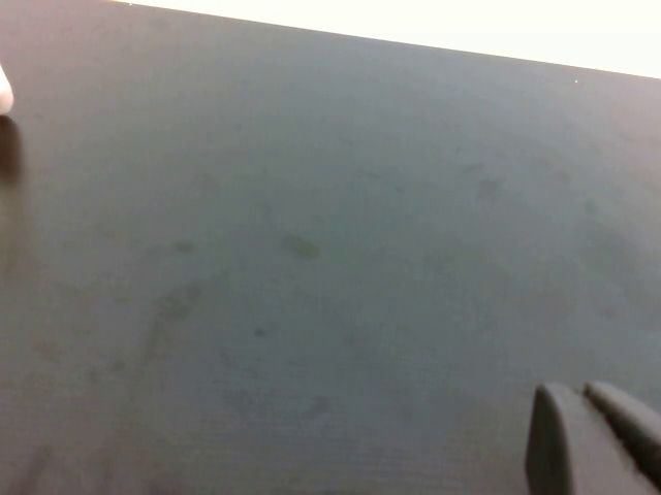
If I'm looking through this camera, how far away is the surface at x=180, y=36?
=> About 50.5 centimeters.
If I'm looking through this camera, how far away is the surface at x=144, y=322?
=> About 28.4 centimeters.
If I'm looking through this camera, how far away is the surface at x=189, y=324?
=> About 28.8 centimeters.
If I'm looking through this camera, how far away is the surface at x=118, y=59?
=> About 45.5 centimeters.
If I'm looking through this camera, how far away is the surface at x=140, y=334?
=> About 27.9 centimeters.
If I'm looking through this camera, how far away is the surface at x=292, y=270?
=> About 32.4 centimeters.
